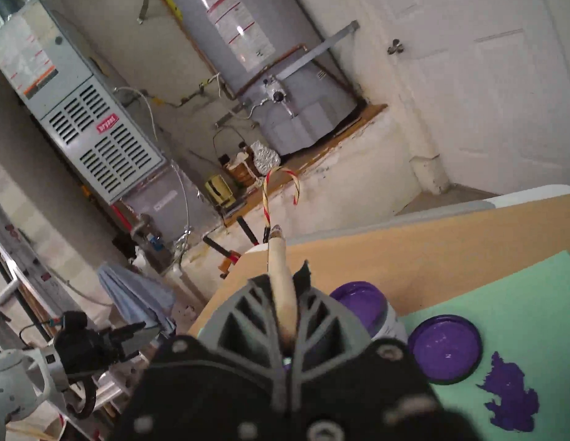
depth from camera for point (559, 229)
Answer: Roughly 1ft.
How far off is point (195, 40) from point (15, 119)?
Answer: 4ft
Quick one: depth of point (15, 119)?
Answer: About 5ft.
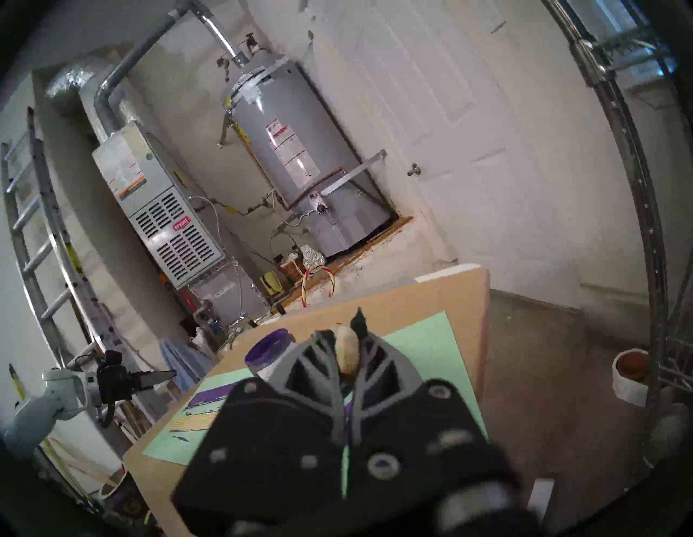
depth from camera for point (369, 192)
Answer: Roughly 6ft.
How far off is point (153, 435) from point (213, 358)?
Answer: 4ft
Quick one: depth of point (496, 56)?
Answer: About 2ft.
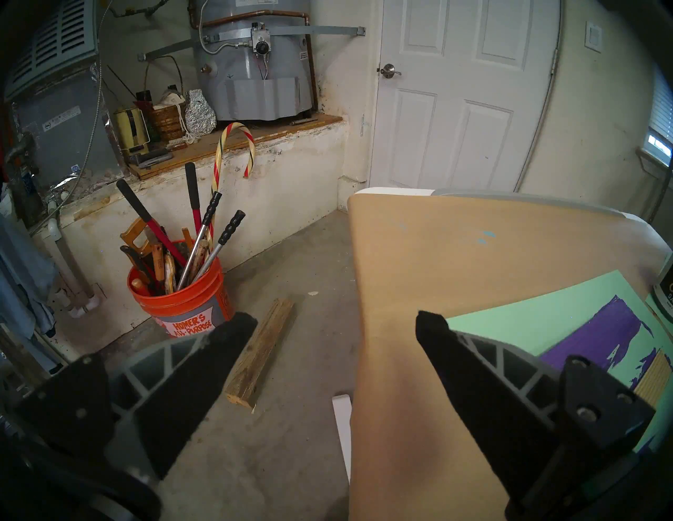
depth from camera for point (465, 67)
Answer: Roughly 3ft.
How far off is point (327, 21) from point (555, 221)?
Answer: 5ft
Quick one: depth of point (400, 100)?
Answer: About 4ft.
